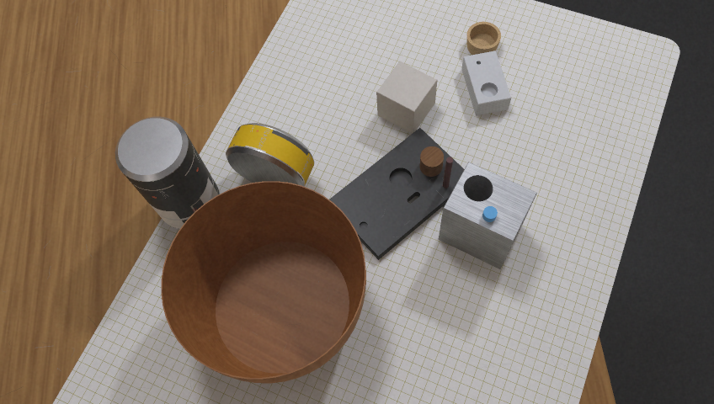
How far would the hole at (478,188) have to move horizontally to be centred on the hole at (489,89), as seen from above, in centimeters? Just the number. 14.5
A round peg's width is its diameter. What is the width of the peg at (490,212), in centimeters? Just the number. 1.2
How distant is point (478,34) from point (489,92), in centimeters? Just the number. 8.6
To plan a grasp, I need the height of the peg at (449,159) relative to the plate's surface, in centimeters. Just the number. 5.6
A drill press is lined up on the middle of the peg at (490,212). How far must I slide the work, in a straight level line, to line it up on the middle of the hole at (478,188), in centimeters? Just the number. 2.8
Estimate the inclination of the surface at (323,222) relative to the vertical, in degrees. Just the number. 12
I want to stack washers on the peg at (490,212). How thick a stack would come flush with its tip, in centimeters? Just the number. 0.8
